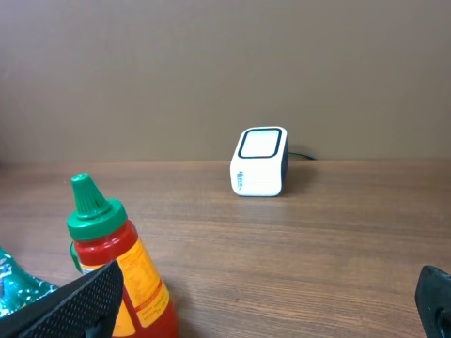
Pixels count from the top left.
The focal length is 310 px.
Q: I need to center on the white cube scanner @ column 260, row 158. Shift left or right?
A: Horizontally, the white cube scanner @ column 260, row 158 is offset from the gripper to the left.
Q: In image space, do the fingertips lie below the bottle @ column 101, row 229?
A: Yes.
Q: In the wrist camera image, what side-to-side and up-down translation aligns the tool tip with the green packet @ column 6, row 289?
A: In the wrist camera view, aligning the jaws with the green packet @ column 6, row 289 takes a move of 31.0 centimeters to the left and 20.6 centimeters down.
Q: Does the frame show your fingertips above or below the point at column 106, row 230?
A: The fingertips appear below the point at column 106, row 230 in the frame.
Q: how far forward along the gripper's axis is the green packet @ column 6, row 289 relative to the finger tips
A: The green packet @ column 6, row 289 lies ahead of the gripper tips, along the gripper axis, by 18.9 centimeters.
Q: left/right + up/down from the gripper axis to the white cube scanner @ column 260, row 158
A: In the end effector's frame, pointing the fingers straight at the white cube scanner @ column 260, row 158 calls for a shift of 1.8 centimeters to the left and 12.8 centimeters down.
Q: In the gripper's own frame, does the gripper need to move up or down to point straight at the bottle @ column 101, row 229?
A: In the gripper frame, pointing straight at the bottle @ column 101, row 229 requires the gripper to move down.
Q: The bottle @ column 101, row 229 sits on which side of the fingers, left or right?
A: Measured against the claw, the bottle @ column 101, row 229 lies left.
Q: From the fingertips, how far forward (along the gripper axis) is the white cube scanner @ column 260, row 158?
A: The forward offset of the white cube scanner @ column 260, row 158 from the gripper's fingertips along the tool axis is 40.5 centimeters.
